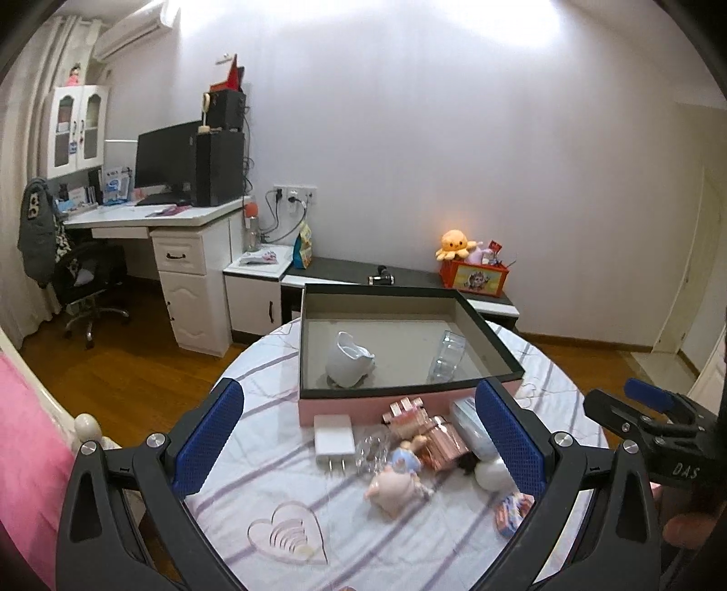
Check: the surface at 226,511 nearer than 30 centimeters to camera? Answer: yes
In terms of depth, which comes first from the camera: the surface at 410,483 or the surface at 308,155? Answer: surface at 410,483
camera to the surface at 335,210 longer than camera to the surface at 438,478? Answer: yes
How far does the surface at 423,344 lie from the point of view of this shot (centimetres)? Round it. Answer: 44
